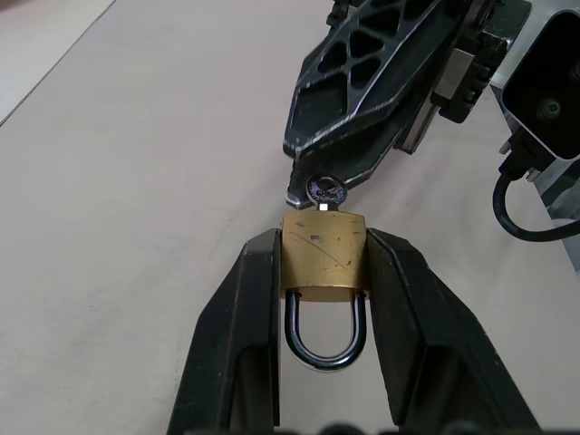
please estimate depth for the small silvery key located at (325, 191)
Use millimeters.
102 mm
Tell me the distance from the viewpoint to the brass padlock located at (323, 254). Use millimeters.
90 mm
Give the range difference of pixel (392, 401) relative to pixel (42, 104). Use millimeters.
-195 mm
